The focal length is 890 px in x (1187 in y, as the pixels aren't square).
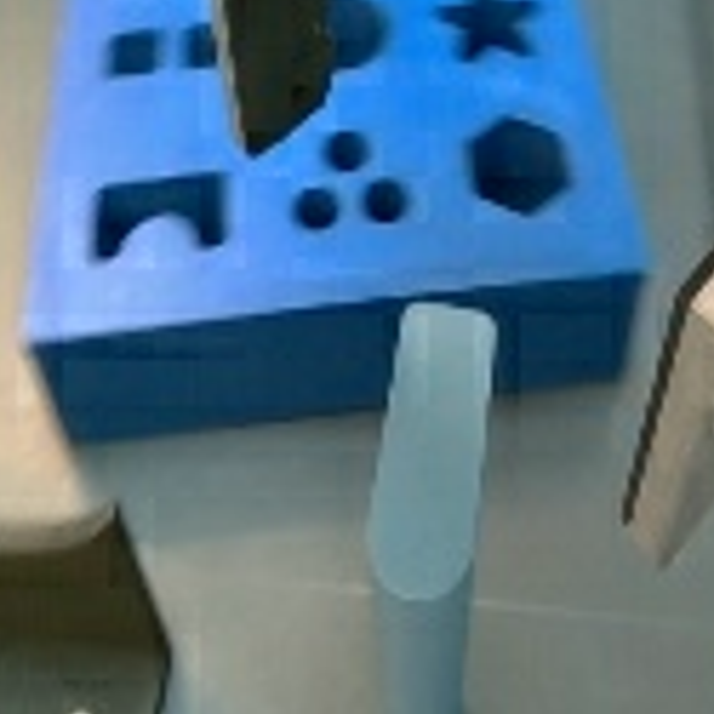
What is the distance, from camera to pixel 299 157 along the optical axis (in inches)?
14.24

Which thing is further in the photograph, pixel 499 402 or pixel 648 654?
pixel 499 402

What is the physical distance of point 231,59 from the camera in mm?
151

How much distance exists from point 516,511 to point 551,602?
1.23 inches

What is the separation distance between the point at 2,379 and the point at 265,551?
5.14 inches

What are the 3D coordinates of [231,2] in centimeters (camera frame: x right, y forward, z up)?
(-2.0, 14.7, 4.2)

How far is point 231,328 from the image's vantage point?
0.327 m

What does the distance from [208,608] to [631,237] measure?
7.40 inches

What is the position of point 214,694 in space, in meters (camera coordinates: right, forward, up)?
(-0.050, 0.308, -0.088)

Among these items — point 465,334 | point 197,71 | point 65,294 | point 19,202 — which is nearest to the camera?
point 465,334

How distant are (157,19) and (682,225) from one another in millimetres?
246

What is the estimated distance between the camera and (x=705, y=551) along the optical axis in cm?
32.4

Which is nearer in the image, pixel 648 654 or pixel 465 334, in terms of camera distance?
pixel 465 334

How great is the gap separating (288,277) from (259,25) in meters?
0.181

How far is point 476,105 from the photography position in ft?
1.219

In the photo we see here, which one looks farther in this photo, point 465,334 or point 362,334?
point 362,334

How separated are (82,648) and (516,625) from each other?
15.2 centimetres

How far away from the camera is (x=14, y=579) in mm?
284

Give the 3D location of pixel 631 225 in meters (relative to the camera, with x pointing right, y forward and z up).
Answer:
(0.104, 0.336, 0.037)

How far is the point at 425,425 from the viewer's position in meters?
0.174

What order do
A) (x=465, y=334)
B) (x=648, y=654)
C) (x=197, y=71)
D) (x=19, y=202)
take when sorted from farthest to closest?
(x=19, y=202)
(x=197, y=71)
(x=648, y=654)
(x=465, y=334)

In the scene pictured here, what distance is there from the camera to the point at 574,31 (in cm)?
39.3

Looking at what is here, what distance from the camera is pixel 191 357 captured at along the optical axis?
13.14 inches
